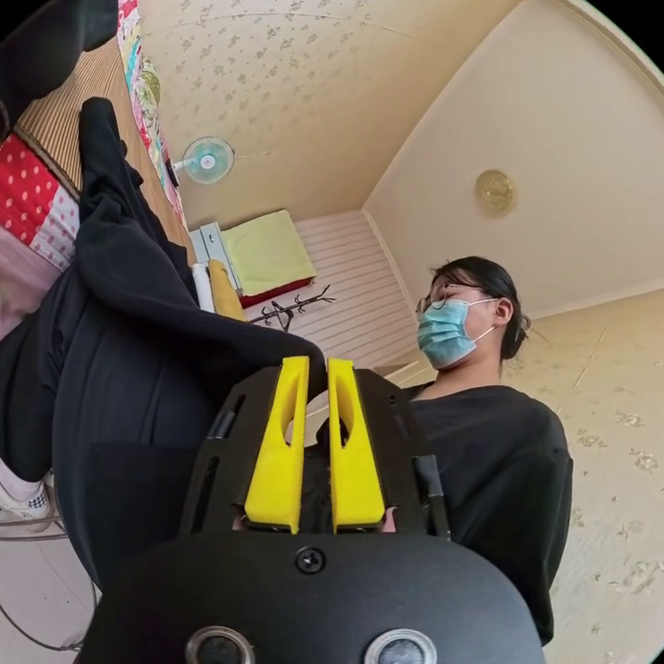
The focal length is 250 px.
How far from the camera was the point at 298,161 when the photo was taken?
2.832m

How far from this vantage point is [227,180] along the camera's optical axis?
264.4cm

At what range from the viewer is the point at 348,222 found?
4390mm

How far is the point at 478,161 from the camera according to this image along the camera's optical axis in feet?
7.802

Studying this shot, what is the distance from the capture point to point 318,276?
4064 millimetres

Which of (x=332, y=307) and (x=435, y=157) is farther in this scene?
(x=332, y=307)

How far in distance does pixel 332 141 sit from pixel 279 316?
251.5 cm

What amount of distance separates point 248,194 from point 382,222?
2.369 meters

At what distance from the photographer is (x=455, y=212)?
9.915 ft

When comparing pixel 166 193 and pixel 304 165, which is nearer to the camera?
pixel 166 193

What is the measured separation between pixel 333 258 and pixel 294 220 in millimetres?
948

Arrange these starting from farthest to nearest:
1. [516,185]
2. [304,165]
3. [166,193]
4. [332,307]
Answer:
1. [332,307]
2. [304,165]
3. [516,185]
4. [166,193]

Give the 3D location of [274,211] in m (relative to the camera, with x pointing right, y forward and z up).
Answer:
(-0.862, 3.630, 1.886)

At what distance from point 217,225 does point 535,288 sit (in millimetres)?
4184

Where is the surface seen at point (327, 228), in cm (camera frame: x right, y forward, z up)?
(-6.9, 424.5, 182.2)

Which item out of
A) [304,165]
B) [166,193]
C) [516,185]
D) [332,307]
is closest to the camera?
[166,193]

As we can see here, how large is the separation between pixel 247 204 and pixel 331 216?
5.254 feet

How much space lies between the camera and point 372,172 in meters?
3.544

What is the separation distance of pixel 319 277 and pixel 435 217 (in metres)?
2.019

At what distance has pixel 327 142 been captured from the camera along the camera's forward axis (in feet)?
8.814

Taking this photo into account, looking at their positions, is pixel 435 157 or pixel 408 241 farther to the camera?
pixel 408 241

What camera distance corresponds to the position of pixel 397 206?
384.2 cm

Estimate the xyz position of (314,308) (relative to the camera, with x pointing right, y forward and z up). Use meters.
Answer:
(-0.280, 3.963, 0.370)
